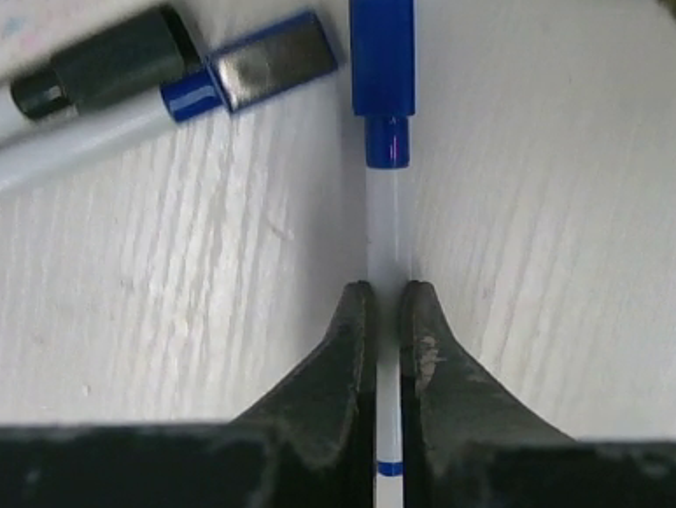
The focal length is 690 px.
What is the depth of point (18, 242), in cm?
14.2
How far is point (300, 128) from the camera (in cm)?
14.1
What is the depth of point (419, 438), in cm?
7.4
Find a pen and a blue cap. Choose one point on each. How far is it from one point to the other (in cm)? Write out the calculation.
Pen: at (277, 60), depth ≈ 12.8 cm
Blue cap: at (382, 18), depth ≈ 12.5 cm
Offset across the image ≈ 2.1 cm
Depth offset = 12.8 - 12.5 = 0.3 cm
Straight-line distance = √(offset across the image² + depth offset²) = √(2.1² + 0.3²) = 2.1 cm
